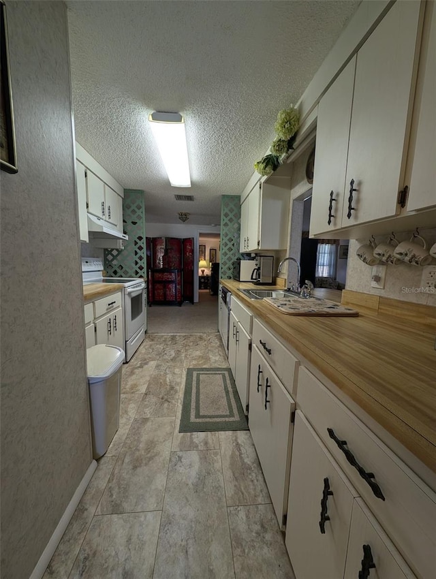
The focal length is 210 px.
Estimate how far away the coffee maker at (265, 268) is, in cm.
253.3
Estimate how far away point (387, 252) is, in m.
1.036
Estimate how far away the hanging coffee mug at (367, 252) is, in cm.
116.0
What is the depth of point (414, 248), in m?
0.895
